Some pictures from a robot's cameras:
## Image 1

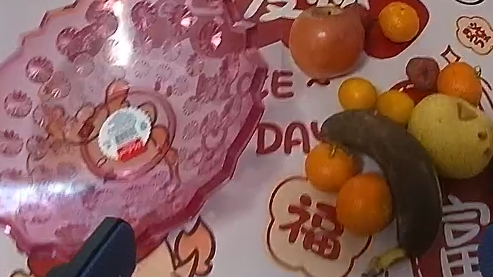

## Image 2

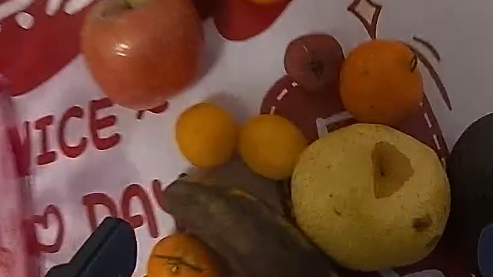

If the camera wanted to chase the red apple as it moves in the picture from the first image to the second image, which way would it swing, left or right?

left

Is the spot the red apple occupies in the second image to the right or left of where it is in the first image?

left

